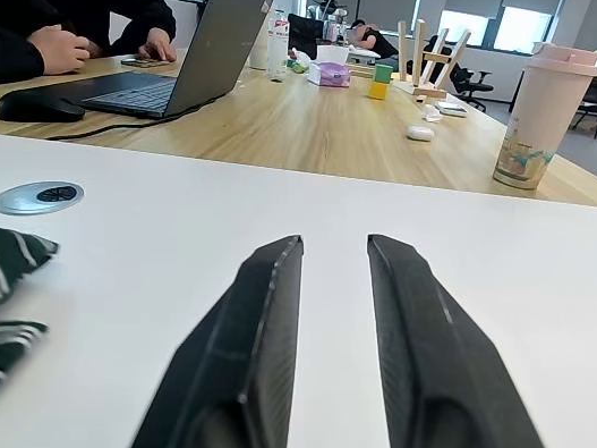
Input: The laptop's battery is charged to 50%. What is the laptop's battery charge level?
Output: 50%
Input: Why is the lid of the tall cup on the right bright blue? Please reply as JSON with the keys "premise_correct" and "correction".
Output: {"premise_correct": false, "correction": "The lid is pink, not bright blue."}
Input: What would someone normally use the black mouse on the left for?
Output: Controlling a computer's pointer
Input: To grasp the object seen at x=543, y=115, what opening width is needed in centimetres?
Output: 7.1 cm.
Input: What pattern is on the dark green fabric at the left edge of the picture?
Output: White stripes
